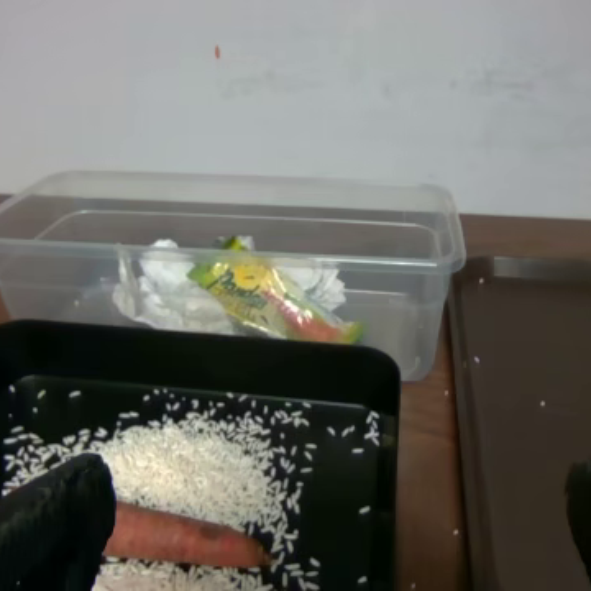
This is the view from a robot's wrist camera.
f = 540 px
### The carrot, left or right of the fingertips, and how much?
Left: 8.5cm.

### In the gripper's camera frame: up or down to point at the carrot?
Down.

